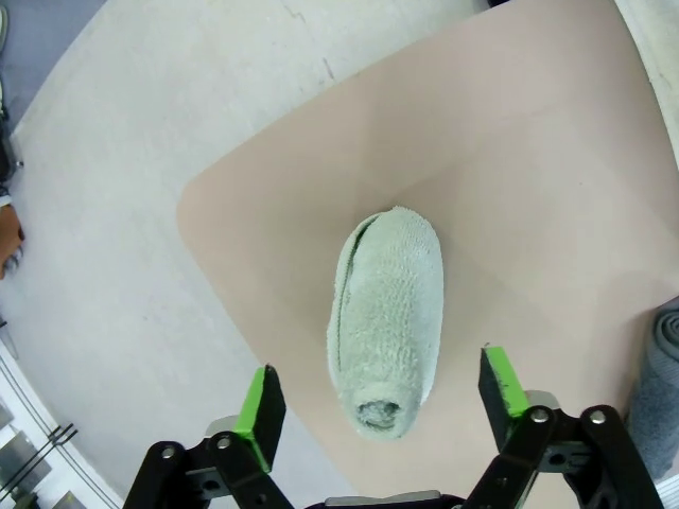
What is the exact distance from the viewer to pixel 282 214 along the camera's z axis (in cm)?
31.6

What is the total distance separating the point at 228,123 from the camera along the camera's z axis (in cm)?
119.8

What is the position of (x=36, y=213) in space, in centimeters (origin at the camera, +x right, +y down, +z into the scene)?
(-166.0, -24.8, 165.3)

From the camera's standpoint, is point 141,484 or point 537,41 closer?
point 141,484

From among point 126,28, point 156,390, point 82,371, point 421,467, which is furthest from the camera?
point 82,371

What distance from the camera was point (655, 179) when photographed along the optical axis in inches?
8.84

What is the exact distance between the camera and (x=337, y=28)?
39.59 inches

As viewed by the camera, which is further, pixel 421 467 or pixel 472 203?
pixel 421 467

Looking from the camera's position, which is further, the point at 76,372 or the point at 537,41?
the point at 76,372

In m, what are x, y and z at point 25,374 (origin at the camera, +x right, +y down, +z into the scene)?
(-2.687, 1.002, 2.426)

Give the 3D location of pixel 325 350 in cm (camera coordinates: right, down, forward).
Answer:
(-1.2, 8.7, 35.6)

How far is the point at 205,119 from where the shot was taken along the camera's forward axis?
1213mm

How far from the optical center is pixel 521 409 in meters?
0.10

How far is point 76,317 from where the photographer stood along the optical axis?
182.7 cm

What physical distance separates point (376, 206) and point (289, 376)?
0.653 feet

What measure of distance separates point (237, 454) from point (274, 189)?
0.799 ft

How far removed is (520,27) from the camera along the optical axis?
21.7 cm

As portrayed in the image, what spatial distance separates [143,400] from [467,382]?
2109mm

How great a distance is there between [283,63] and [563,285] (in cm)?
108.2

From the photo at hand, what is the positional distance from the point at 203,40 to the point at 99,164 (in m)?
0.72

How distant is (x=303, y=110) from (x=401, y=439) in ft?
1.09

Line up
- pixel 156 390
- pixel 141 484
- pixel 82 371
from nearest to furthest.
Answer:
pixel 141 484, pixel 156 390, pixel 82 371

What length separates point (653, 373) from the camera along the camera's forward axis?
0.23m
